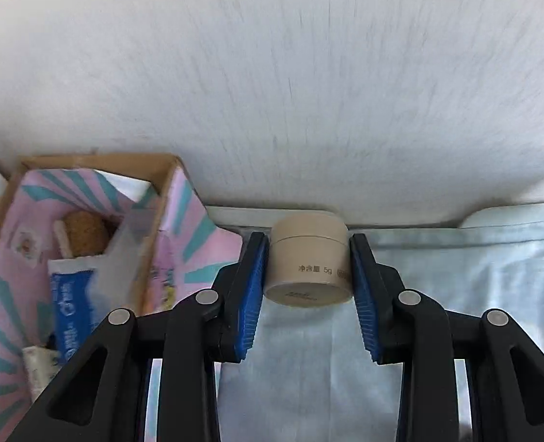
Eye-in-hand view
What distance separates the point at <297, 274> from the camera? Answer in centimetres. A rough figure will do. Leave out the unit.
11
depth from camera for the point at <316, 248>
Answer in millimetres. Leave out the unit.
109
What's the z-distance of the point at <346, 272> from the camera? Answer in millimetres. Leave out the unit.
110
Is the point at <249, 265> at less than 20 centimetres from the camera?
Yes
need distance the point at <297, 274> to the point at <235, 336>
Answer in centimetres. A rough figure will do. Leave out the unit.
4
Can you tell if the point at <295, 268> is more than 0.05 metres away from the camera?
Yes
